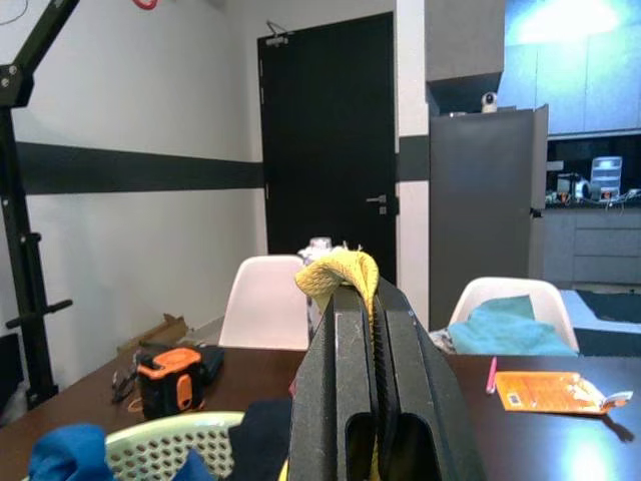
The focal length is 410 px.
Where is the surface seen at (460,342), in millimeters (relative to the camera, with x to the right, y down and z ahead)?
(296, 230, 860)

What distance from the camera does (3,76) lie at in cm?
129.8

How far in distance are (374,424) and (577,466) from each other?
493mm

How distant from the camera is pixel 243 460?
13.90 inches

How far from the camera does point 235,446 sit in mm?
365

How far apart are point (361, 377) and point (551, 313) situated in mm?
1063

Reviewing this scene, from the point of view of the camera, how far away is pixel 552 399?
54.4 centimetres

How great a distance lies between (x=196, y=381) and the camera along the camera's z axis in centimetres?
56.8

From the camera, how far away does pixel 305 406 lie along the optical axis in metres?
0.069

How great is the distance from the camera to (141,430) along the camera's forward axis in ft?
1.241

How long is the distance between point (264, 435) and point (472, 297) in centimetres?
85.3

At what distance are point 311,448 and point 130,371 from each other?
694 millimetres

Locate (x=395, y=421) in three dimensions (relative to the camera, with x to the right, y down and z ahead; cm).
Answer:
(1.3, 3.2, 6.8)

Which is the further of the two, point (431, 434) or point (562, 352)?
point (562, 352)

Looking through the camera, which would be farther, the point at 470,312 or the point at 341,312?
the point at 470,312

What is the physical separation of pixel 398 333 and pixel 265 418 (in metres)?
0.323

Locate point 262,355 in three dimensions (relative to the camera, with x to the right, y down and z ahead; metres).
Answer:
(-0.106, 0.219, 0.733)

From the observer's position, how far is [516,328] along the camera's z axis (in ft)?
3.007

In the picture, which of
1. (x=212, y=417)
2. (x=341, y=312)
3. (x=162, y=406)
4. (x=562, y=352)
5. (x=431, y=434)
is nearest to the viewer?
(x=431, y=434)

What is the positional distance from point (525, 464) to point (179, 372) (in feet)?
1.408

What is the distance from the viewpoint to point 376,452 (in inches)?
2.95

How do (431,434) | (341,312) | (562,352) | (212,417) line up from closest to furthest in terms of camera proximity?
(431,434)
(341,312)
(212,417)
(562,352)

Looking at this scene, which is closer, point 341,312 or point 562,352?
point 341,312
